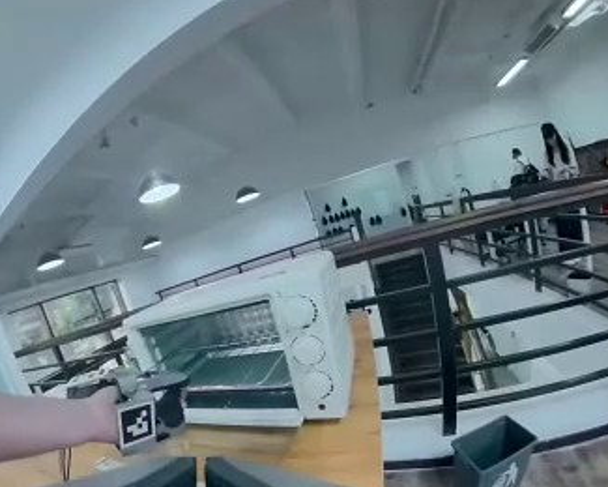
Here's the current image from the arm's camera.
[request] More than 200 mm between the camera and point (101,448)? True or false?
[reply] true
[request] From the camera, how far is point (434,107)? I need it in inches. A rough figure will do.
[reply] 211 in from the camera.
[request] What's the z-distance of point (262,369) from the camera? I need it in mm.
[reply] That's 545 mm.
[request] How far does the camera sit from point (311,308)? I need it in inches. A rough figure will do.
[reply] It's 16 in away.
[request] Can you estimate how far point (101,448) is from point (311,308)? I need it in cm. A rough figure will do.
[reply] 56 cm
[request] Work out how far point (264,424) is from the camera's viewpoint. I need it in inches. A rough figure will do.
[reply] That's 17 in.
